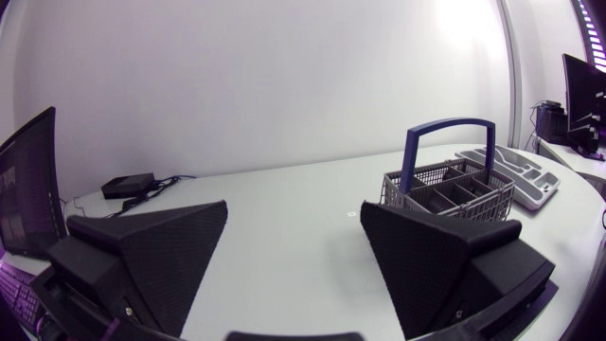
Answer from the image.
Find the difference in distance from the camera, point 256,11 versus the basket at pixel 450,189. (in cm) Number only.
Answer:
36.6
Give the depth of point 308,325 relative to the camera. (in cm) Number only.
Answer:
20.7
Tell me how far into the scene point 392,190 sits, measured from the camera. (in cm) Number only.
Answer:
28.4
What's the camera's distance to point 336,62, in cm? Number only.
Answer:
71.9
